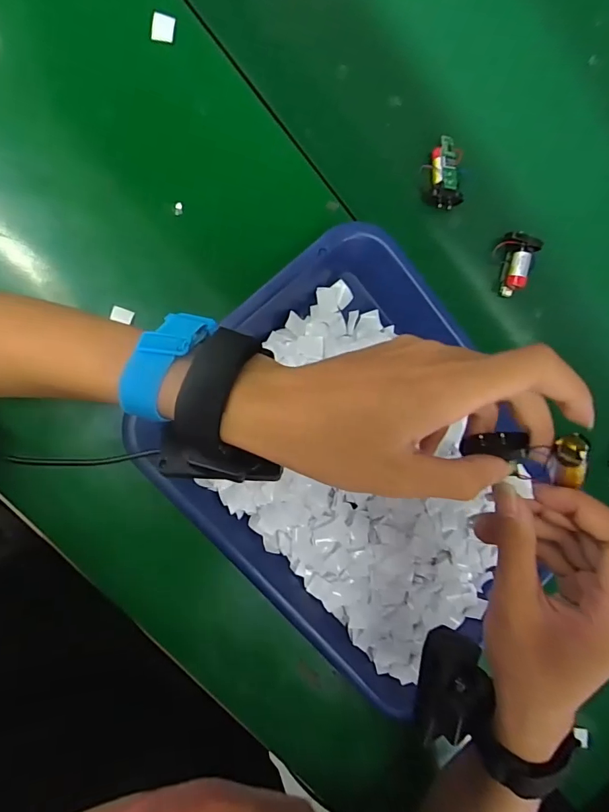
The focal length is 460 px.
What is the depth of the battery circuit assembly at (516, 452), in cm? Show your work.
Edge pixels: (459, 446), (587, 463)
Physical span ≈ 6.5 cm
Span in the image = √((587 − 459)² + (463 − 446)²) = 129 px
Distance from the camera = focal length × physical span / span in the image = 460 × 6.5 / 129 = 23.2 cm
